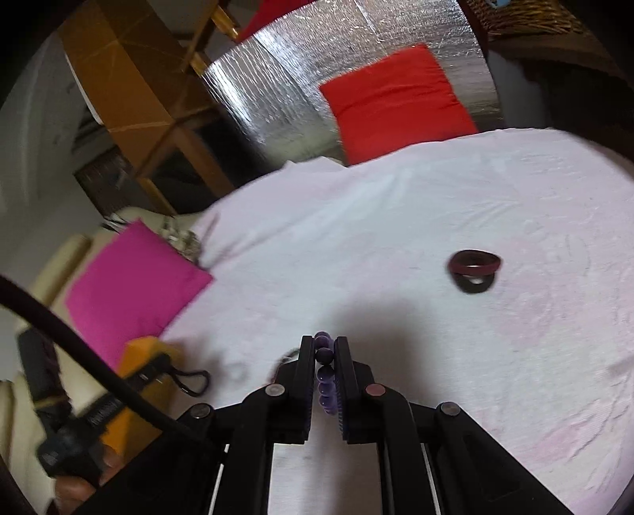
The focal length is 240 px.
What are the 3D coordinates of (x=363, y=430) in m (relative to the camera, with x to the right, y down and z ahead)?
(0.013, 0.046, 0.063)

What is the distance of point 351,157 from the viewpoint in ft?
2.105

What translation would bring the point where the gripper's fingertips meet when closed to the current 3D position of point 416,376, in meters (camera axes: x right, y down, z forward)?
(0.073, 0.040, 0.040)

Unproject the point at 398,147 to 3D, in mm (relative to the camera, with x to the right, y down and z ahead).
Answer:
(206, -347, 558)

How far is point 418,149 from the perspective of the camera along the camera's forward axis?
1.454ft

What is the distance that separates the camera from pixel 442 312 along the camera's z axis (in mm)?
194

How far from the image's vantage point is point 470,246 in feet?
0.724

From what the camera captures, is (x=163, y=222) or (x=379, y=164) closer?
(x=379, y=164)

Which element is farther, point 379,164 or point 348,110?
point 348,110

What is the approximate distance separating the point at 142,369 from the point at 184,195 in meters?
0.955

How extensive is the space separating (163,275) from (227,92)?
2.536ft

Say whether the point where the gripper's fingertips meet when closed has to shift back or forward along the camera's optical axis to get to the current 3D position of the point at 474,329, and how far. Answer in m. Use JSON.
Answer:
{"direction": "forward", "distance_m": 0.037}

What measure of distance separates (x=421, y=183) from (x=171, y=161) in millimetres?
924

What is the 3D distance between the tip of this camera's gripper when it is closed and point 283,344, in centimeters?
15.4

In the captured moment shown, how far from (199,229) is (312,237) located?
394 millimetres

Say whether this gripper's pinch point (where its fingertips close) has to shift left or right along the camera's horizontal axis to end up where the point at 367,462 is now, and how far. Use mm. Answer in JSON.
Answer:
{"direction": "right", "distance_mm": 32}

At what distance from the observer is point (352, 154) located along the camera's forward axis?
2.084 feet

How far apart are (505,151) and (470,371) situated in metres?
0.413

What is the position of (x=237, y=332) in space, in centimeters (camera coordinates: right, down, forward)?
(-12.0, 7.7, 33.0)

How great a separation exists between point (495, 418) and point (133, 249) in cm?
75.7

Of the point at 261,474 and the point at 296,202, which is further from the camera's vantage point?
the point at 296,202

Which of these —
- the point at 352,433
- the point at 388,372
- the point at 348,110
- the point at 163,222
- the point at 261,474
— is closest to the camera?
the point at 261,474

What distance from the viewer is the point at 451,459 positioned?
0.042 meters

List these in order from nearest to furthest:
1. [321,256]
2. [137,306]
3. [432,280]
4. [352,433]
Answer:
[352,433], [432,280], [321,256], [137,306]

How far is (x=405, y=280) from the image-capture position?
0.240m

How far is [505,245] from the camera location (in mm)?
196

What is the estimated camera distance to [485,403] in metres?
0.124
